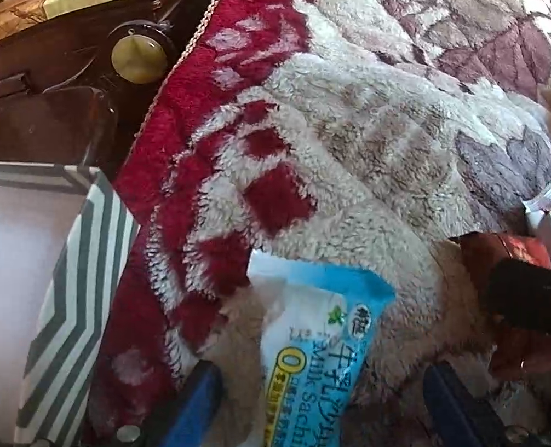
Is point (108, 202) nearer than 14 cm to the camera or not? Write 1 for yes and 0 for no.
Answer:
1
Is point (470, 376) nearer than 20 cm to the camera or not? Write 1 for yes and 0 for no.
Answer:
1
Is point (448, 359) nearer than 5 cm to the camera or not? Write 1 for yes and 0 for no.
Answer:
0
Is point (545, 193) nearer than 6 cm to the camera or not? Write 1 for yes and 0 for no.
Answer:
0
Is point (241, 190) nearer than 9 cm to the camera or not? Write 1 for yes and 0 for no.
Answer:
0
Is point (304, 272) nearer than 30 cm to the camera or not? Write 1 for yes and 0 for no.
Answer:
1
